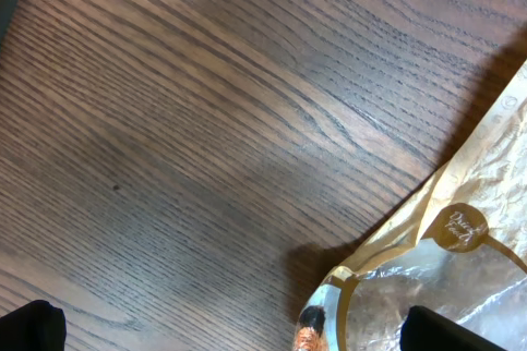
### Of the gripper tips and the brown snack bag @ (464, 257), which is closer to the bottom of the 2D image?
The gripper tips are nearer the bottom of the 2D image than the brown snack bag @ (464, 257).

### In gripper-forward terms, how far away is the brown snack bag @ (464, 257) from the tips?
2.4 inches from the fingertips.

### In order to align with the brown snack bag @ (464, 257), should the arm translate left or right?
Right, that's it.

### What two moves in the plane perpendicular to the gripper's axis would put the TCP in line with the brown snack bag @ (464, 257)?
Shift 4.2 inches to the right and 0.9 inches down.

